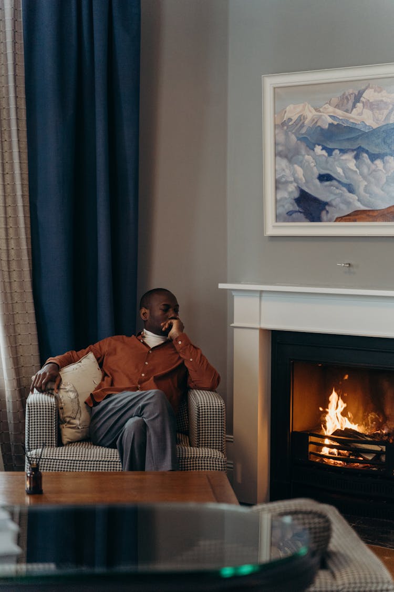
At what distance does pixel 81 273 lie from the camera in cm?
356

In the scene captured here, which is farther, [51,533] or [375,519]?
[375,519]

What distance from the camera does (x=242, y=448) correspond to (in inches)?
130

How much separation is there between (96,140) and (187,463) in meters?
1.78

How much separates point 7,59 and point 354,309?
2178 millimetres

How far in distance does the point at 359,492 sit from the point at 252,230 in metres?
1.43

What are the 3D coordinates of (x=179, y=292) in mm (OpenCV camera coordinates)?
(-97, -18, 3572)

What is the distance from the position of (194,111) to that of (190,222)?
61 cm

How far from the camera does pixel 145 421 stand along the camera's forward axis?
2691mm

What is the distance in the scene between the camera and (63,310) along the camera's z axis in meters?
3.38

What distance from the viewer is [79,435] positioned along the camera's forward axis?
288cm

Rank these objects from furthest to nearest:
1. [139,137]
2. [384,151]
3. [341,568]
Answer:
[139,137] → [384,151] → [341,568]

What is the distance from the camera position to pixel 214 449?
2826 millimetres

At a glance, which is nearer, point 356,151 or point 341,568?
point 341,568

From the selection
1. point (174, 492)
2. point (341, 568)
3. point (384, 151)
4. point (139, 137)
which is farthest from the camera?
point (139, 137)

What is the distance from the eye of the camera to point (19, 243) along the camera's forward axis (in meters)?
3.35

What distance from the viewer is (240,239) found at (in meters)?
3.38

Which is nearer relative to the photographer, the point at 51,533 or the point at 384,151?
the point at 51,533

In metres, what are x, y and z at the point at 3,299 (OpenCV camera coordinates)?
(-1.00, 0.02, 3.25)

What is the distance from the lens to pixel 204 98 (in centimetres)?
345

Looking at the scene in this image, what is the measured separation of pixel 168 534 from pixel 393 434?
237 cm

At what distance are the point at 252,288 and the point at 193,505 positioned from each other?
2.11 meters

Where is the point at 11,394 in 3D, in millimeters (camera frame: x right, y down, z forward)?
(-967, 516, 3283)
